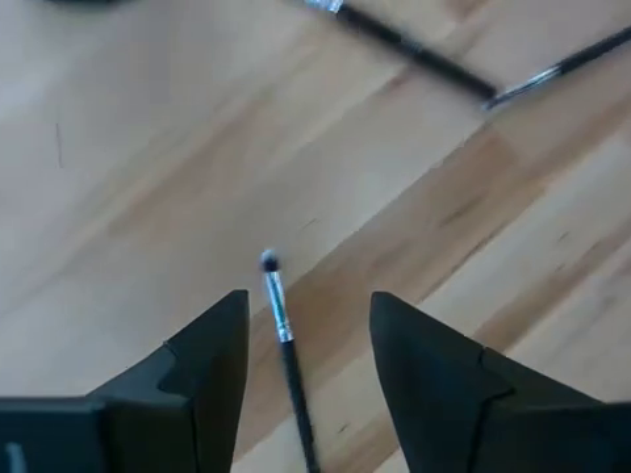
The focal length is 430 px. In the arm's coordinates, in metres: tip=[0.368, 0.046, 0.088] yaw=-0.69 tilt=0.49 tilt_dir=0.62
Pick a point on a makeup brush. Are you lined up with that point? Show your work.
Makeup brush: at (270, 263)
Going straight down, the gripper lands at: (277, 307)
Error right in the picture ≈ -0.003 m
Error up in the picture ≈ 0.019 m
Picture right, in the arm's axes = (cos(yaw), sin(yaw)) = (cos(-0.69), sin(-0.69)) = (0.771, -0.637)
Picture up, in the arm's axes = (-sin(yaw), cos(yaw)) = (0.637, 0.771)
Move = error right * picture right + error up * picture up = -0.003 * (0.771, -0.637) + 0.019 * (0.637, 0.771) = (0.010, 0.017) m
New position = tip + move = (0.368, 0.046) + (0.010, 0.017) = (0.378, 0.063) m
Length of the move = sqrt(0.010^2 + 0.017^2) = 0.01972 m
Lined up (within 0.02 m)? 0.01972 < 0.02, so yes
